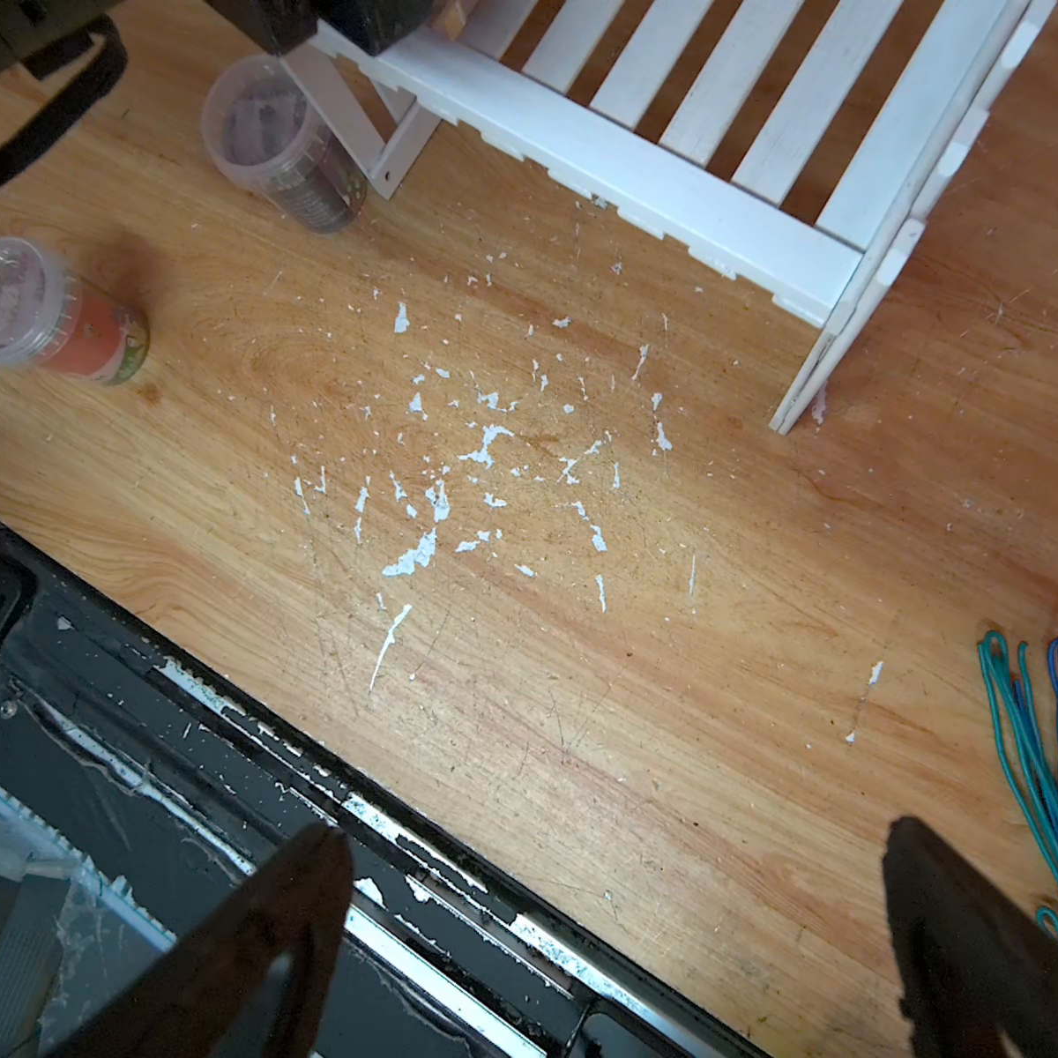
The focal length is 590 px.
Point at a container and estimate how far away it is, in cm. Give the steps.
Location: (272, 145)
Edges: (236, 184), (322, 120)
Apparent size = √((322 - 236)² + (184 - 120)²) = 107 px
True size ≈ 5.7 cm
Depth = focal length · true size / apparent size = 590 · 5.7 / 107 = 31.4 cm
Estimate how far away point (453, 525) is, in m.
0.347
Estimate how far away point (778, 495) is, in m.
0.325
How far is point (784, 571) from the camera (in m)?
0.319
